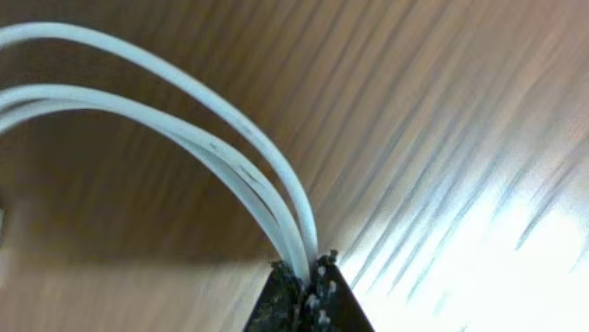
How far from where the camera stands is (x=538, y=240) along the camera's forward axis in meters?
0.12

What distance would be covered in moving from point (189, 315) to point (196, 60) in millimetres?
66

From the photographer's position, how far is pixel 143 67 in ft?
0.35

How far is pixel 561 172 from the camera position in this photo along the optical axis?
11.3 centimetres

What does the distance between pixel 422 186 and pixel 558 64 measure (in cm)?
4.4

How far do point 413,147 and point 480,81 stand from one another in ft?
0.07

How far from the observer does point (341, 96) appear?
0.11 m

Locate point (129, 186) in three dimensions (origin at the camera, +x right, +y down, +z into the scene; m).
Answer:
(-0.041, 0.005, 0.114)

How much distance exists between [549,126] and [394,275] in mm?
54

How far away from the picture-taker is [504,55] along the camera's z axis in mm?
107

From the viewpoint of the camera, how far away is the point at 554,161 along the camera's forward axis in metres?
0.11

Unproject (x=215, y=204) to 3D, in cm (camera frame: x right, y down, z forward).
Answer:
(-2.0, 1.0, 11.5)

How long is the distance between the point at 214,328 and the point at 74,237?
4.3 cm

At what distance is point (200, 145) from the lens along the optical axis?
0.363ft

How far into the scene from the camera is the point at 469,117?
11.0cm

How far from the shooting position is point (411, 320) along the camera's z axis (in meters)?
0.12

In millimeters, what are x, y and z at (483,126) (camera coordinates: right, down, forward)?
(46, -10, 111)
